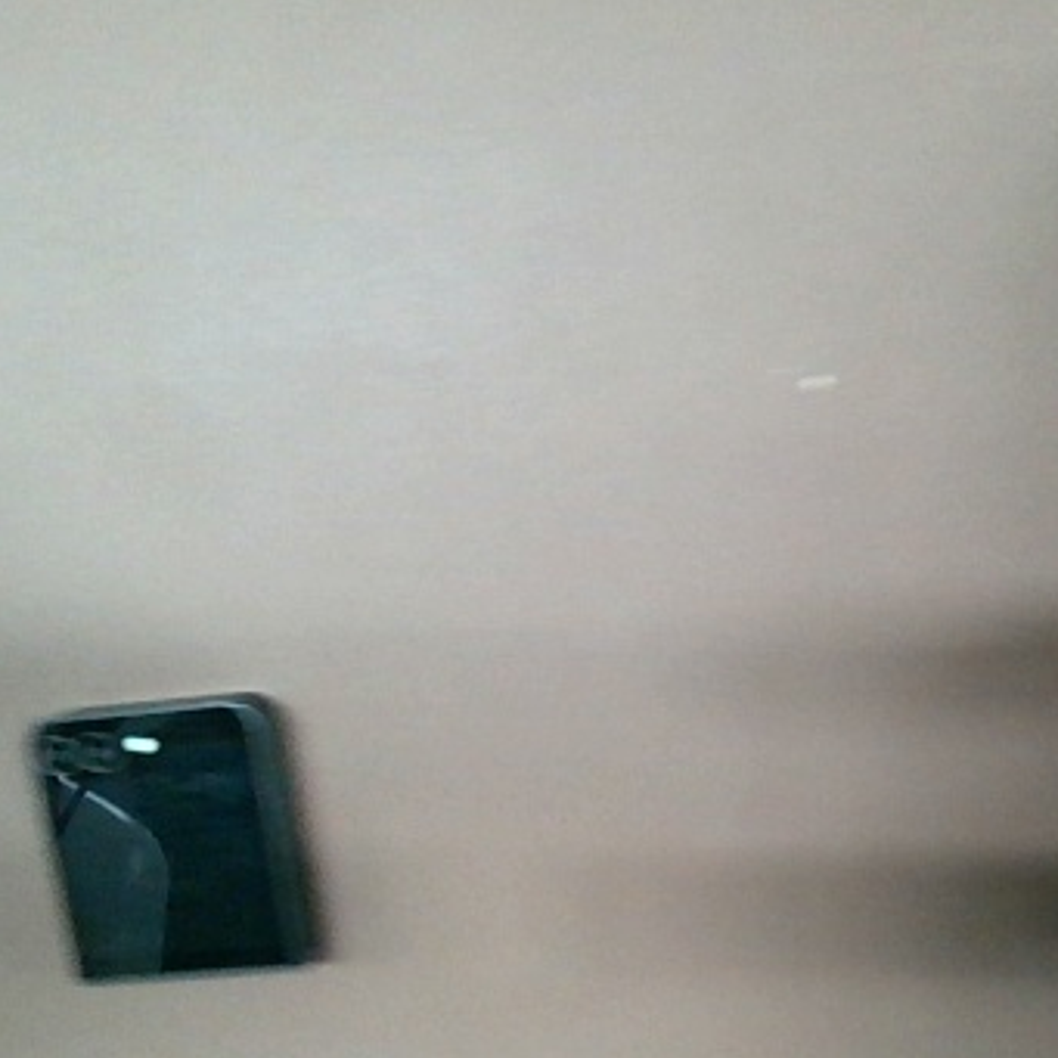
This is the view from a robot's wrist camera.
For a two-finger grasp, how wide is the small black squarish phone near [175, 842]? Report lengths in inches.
about 3.0 in
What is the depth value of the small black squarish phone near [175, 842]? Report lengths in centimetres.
about 35.5 cm
